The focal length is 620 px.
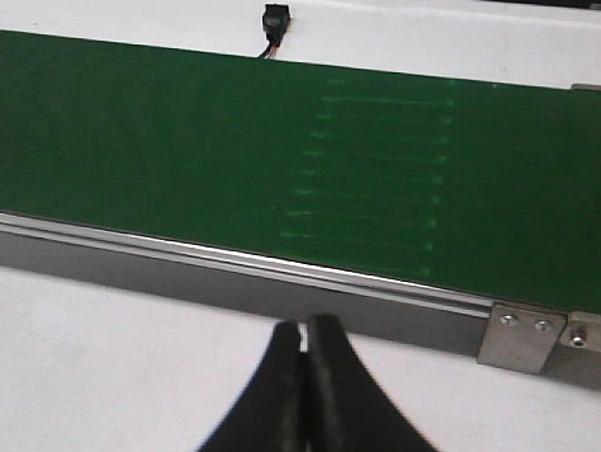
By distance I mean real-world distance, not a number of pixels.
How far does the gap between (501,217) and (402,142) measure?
0.071 meters

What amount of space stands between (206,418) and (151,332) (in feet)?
0.213

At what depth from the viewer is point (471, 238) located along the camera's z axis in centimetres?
31.5

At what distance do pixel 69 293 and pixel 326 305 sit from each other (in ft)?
0.563

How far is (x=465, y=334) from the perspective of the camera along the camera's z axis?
33.5 centimetres

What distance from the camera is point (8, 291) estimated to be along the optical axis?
1.339 ft

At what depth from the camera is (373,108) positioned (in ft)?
1.217

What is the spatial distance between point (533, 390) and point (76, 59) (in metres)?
0.352

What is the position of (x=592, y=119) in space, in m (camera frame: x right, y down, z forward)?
(0.165, -0.060, 0.348)

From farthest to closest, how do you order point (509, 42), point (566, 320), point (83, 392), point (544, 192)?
point (509, 42) → point (83, 392) → point (544, 192) → point (566, 320)

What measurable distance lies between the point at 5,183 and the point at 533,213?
0.967ft

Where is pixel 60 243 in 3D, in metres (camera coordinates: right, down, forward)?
(-0.139, 0.010, 0.363)

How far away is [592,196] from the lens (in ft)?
1.053

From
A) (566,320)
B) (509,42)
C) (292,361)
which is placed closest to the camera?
(292,361)

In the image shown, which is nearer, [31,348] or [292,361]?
[292,361]

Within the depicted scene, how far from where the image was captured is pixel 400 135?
14.06 inches

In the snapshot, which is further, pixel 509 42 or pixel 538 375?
pixel 509 42

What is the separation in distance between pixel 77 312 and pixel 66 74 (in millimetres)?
157

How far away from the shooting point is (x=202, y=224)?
337 millimetres

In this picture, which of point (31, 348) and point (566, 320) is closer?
point (566, 320)

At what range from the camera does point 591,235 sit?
1.012ft

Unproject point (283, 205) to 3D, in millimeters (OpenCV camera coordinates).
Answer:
(-9, -11, 339)

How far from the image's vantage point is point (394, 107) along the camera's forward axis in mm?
369
